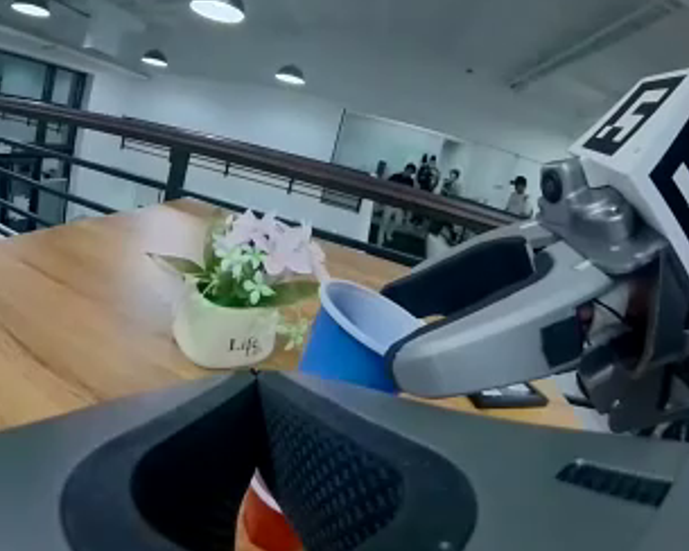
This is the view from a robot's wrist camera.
Q: What depth would a depth sensor at the camera report for pixel (534, 44)?
A: The depth is 3818 mm.
Q: What depth would a depth sensor at the camera report for pixel (507, 247)?
A: The depth is 206 mm.
Q: What depth would a depth sensor at the camera report for pixel (220, 351)?
A: The depth is 366 mm.
Q: What depth would a depth sensor at the camera report for pixel (100, 21)?
A: The depth is 3298 mm.
Q: What depth would a depth sensor at the camera report for pixel (50, 375)?
A: The depth is 249 mm.
Q: What depth would a depth sensor at the camera report for pixel (306, 439)?
A: The depth is 89 mm.
Q: If I'm looking through this camera, how far away is pixel (482, 321)?
A: The camera is 140 mm from pixel (482, 321).
